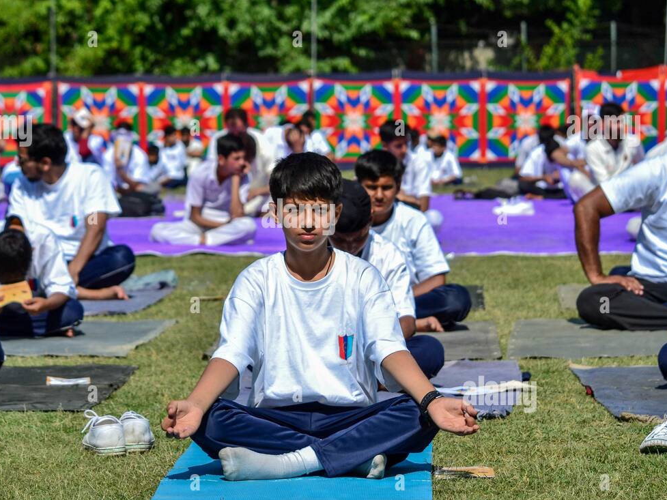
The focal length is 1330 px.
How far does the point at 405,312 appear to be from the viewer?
7107mm

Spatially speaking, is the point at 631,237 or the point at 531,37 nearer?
the point at 631,237

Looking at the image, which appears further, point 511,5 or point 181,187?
point 511,5

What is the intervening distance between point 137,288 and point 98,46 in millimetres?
23033

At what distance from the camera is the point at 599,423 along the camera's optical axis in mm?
6706

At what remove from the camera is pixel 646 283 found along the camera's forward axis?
31.6ft

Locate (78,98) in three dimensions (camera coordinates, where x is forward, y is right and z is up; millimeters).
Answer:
(27321, -5256, 3129)

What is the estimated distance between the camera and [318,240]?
17.8ft

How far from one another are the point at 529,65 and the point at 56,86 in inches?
466

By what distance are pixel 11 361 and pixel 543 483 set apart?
435 cm

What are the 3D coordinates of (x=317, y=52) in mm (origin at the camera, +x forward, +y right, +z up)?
(34559, -426, 5146)

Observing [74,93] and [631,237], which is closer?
[631,237]

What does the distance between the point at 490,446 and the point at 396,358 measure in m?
1.08

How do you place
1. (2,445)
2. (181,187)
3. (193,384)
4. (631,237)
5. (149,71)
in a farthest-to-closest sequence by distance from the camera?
(149,71), (181,187), (631,237), (193,384), (2,445)

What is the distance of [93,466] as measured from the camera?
237 inches

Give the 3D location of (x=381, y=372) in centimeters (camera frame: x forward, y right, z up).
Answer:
(556, 20, -51)

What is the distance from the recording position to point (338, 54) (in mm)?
34637

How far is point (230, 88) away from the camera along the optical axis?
27497 millimetres

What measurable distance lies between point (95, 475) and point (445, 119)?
22.8 meters

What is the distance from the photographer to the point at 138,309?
36.0 feet

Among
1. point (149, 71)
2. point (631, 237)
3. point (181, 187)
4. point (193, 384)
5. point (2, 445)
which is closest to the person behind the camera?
point (2, 445)

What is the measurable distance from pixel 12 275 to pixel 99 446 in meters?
3.48

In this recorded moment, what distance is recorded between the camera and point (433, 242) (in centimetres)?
901
